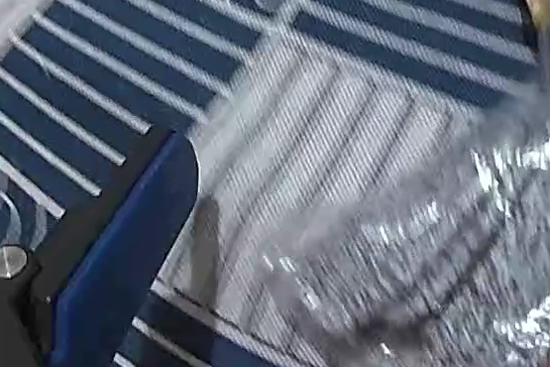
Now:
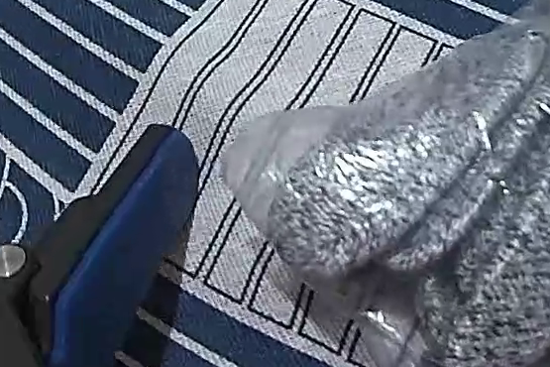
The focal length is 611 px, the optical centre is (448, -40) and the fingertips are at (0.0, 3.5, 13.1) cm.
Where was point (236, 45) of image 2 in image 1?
[266, 118]
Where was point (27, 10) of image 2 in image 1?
[69, 87]
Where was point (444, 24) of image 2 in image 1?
[456, 95]
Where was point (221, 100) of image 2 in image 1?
[253, 170]
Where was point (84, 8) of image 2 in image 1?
[123, 85]
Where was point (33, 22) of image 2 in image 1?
[76, 98]
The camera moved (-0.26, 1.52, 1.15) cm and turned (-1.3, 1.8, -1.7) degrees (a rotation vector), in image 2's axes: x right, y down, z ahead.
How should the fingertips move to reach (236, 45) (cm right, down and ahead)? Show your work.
Same point in image 1: (266, 118)
Lens distortion: too large to triangulate
Depth by eye ≈ 12.8 cm
Right of the camera ≈ -4.7 cm
Down from the camera ≈ 1.9 cm
Offset = (right, down, depth) − fingertips = (-4.7, 1.9, 12.8) − (0.0, 3.5, 13.1) = (-4.7, -1.6, -0.3) cm
If I closed now, would that point be between the fingertips? maybe
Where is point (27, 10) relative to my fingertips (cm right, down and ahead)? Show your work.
Same point in image 1: (69, 87)
Lens distortion: too large to triangulate
Depth by eye ≈ 12.5 cm
Right of the camera ≈ -10.5 cm
Down from the camera ≈ 1.2 cm
Offset = (right, down, depth) − fingertips = (-10.5, 1.2, 12.5) − (0.0, 3.5, 13.1) = (-10.5, -2.3, -0.6) cm
If I closed now, would that point be between the fingertips? no
